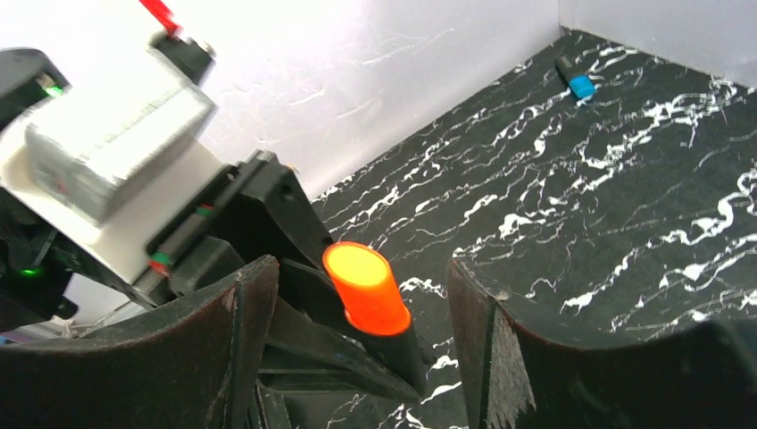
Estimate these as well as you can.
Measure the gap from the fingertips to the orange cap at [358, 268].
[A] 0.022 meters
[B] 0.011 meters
[A] 0.022 meters
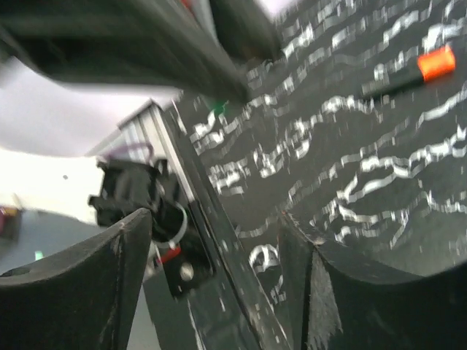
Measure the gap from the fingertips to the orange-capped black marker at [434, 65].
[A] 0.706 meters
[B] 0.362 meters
[B] 0.362 meters
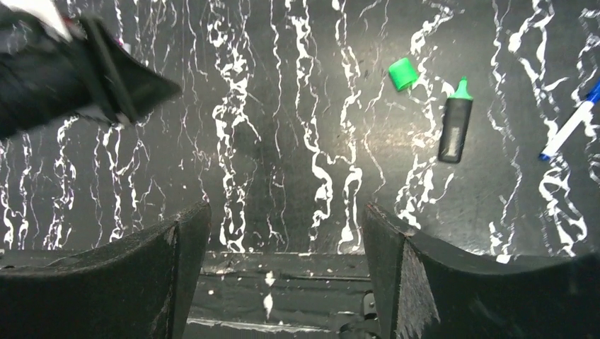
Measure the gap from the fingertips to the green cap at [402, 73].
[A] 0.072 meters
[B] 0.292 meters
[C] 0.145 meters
[B] 0.292 meters
